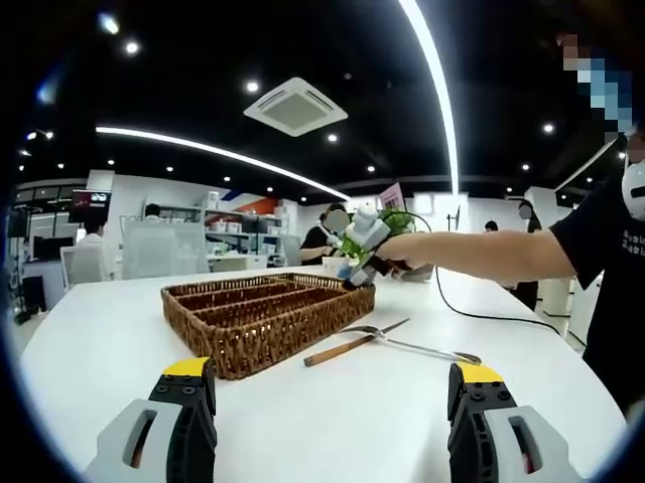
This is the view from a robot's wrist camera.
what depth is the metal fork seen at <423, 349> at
8.6 in
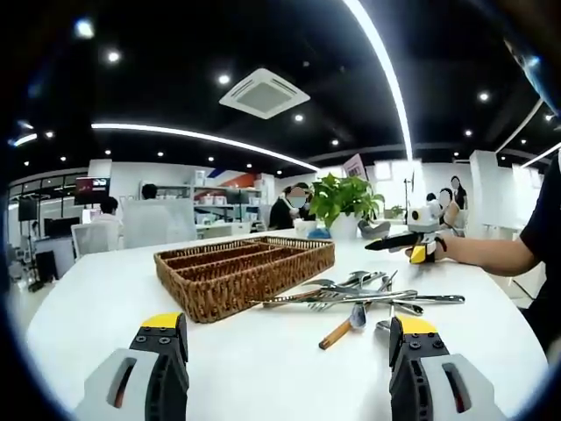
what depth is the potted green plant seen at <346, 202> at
30.7 in
